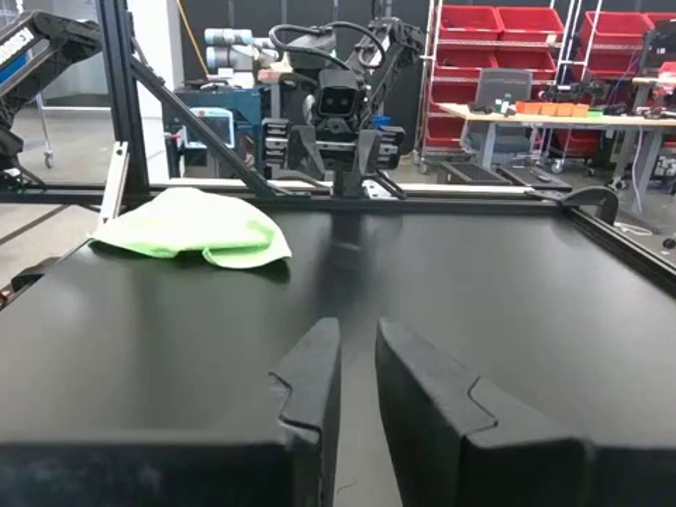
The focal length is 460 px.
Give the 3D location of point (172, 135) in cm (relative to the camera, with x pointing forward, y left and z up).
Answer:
(231.6, 86.0, 61.0)

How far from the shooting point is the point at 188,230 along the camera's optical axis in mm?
571

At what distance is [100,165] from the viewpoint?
3590mm

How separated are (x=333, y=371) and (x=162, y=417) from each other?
0.953ft

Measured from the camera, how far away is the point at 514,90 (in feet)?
11.61

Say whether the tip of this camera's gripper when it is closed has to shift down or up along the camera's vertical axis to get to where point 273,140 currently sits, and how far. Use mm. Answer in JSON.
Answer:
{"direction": "up", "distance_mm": 163}

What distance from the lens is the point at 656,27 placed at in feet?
11.88

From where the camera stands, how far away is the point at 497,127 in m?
3.52

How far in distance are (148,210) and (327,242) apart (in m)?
0.25

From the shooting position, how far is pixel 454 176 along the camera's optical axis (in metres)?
2.50

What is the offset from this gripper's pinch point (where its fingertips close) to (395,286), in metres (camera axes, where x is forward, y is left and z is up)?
(0.410, -0.059, -0.018)

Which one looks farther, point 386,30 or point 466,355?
point 386,30

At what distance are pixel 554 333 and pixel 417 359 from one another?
41.7 centimetres

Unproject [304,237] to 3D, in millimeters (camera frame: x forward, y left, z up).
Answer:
(643, 48, 23)

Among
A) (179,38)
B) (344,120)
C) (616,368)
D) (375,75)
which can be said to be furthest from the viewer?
(179,38)

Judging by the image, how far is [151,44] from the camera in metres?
2.80

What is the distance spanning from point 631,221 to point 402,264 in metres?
3.34

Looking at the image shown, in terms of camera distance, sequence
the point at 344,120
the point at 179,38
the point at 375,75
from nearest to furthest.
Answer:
the point at 344,120
the point at 375,75
the point at 179,38

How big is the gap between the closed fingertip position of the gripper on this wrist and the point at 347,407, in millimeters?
249

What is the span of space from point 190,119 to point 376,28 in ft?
1.12

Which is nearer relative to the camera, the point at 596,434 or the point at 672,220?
the point at 596,434

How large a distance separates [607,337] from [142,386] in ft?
1.38

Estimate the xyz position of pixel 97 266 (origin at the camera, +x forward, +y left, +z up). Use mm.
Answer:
(530, 289, -16)

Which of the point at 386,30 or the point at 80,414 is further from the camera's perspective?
the point at 386,30

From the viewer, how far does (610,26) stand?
368.9cm

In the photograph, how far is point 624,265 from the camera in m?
0.60

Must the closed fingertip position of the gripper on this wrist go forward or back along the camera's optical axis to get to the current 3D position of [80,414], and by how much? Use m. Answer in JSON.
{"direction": "forward", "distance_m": 0.207}
